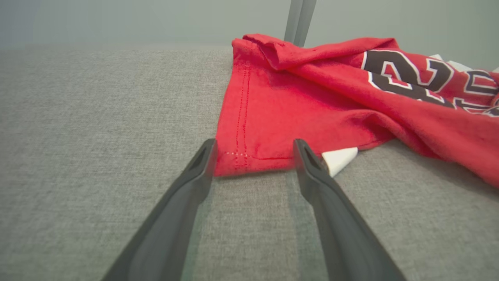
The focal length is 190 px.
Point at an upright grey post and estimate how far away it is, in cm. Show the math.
Position in the image: (298, 21)
Endpoints: (287, 17), (309, 23)
Span in pixels = √((309 - 287)² + (23 - 17)²) = 23 px
True span ≈ 6.2 cm
Depth = focal length × true span / span in pixels = 190 × 6.2 / 23 = 51.2 cm
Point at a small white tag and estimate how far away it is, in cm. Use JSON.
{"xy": [338, 160], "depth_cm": 10.4}
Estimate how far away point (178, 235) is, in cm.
6.3
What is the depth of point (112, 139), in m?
0.115
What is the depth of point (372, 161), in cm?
12.1
